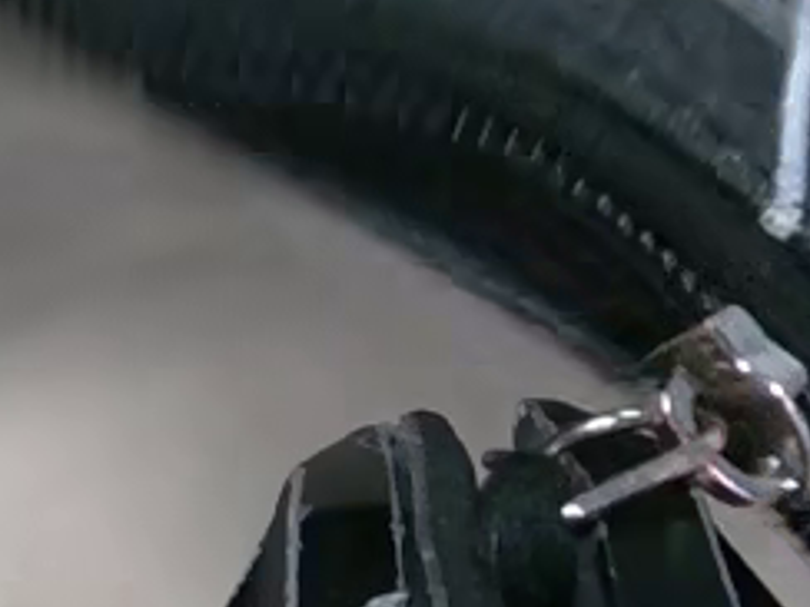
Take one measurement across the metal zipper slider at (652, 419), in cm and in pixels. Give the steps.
Real span ≈ 1.5 cm
Endpoints: (556, 434), (796, 399)
Span in the image = √((796 - 556)² + (434 - 399)²) = 243 px
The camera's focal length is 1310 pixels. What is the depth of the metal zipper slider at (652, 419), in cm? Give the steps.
Depth = focal length · real span / span in the image = 1310 · 1.5 / 243 = 8.1 cm
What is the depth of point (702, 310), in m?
0.09
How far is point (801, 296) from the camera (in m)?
0.08
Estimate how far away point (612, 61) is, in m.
0.09
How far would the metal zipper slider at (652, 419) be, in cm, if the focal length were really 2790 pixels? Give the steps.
Depth = focal length · real span / span in the image = 2790 · 1.5 / 243 = 17.2 cm
